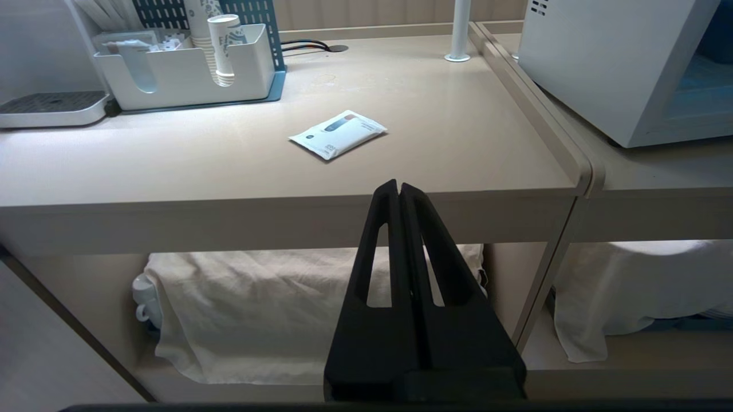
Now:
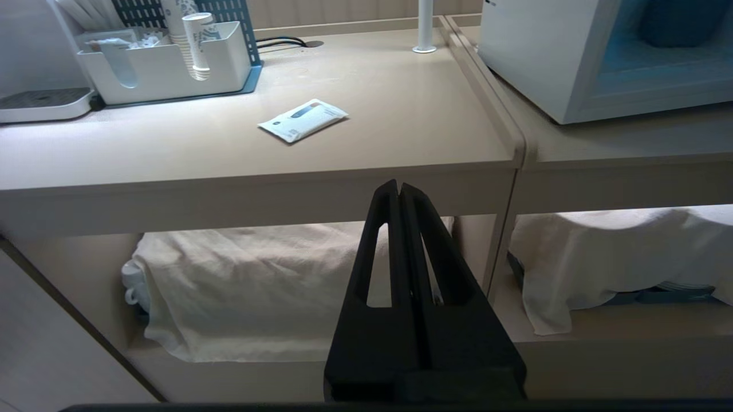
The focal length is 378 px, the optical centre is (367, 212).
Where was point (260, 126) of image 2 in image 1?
[291, 139]
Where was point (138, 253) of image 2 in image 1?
[150, 266]
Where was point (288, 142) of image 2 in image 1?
[325, 159]
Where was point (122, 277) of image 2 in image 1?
[133, 292]
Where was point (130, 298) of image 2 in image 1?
[141, 315]
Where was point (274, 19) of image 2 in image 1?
[296, 20]
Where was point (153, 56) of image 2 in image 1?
[175, 60]
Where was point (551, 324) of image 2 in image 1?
[585, 351]
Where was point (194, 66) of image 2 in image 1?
[218, 71]
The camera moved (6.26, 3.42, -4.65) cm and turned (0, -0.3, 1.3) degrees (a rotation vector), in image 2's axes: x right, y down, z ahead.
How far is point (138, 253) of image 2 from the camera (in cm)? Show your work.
In image 1: (150, 266)
Lens distortion: small
Without the rotation = (150, 266) rotated by (0, 0.3, -1.3) degrees = (154, 271)
Shift in y = 271 - 253 = 18 px
Pixels from centre = 271 - 212 = 59 px
Depth = (focal length * move down - pixels from centre * move ahead) / shift = (378 * 3.42 - 59 * (-4.65)) / 18 = (1292.76 - (-274.35)) / 18 = 1567.11 / 18 = 87.1 cm
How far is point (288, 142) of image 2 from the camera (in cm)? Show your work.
In image 1: (325, 159)
Lens distortion: small
Without the rotation = (325, 159) rotated by (0, 0.3, -1.3) degrees = (326, 160)
Shift in x = 326 - 288 = 38 px
Pixels from centre = 326 - 367 = -41 px
Depth = (focal length * move right - pixels from centre * move ahead) / shift = (378 * 6.26 - (-41) * (-4.65)) / 38 = (2366.28 - 190.65) / 38 = 2175.63 / 38 = 57.3 cm
